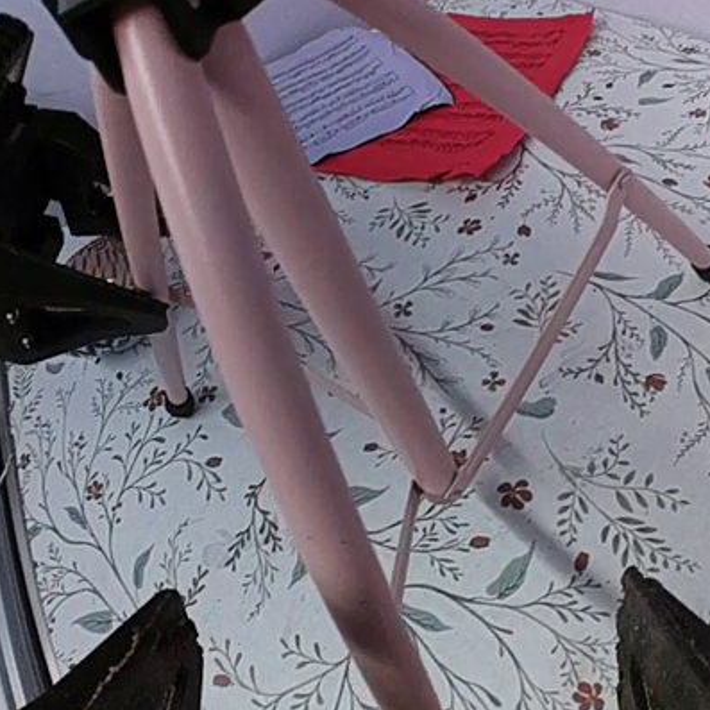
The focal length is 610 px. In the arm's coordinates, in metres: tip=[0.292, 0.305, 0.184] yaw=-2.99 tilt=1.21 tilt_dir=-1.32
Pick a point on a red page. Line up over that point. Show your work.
Red page: at (460, 142)
Where the gripper would land: (523, 707)
Offset right in the image ≈ 0.009 m (measured parallel to the ground, though from here the point appears left of the landing spot)
Offset up in the image ≈ 0.403 m
Image right, in the arm's axes = (cos(yaw), sin(yaw)) = (cos(-2.99), sin(-2.99)) = (-0.989, -0.151)
Image up, in the arm's axes = (-sin(yaw), cos(yaw)) = (0.151, -0.989)
Move = offset right × image right + offset up × image up = 0.009 × (-0.989, -0.151) + 0.403 × (0.151, -0.989) = (0.052, -0.400) m
New position = tip + move = (0.292, 0.305) + (0.052, -0.400) = (0.344, -0.095) m
Distance to move = √(0.052² + (-0.400)²) = 0.403 m
Lined up before the move (within 0.02 m)? 0.403 ≥ 0.02, so no
